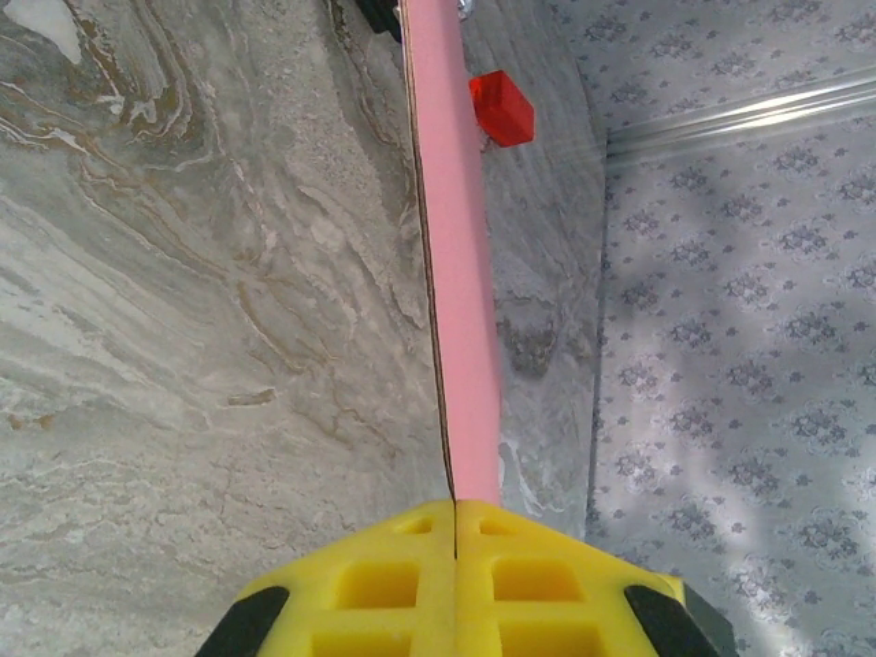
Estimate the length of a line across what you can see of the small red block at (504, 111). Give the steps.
Actual size ≈ 6.1 cm
Edge pixels: (493, 71), (514, 145)
Size in the image = sqrt((514 - 493)^2 + (145 - 71)^2) = 77 px
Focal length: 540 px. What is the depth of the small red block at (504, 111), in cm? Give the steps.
Depth = focal length * actual size / size in the image = 540 * 6.1 / 77 = 42.8 cm
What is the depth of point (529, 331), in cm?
48.4
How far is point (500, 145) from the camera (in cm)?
45.0
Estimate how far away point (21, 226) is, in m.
0.16
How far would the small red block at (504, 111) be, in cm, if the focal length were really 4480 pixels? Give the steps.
Depth = focal length * actual size / size in the image = 4480 * 6.1 / 77 = 354.9 cm
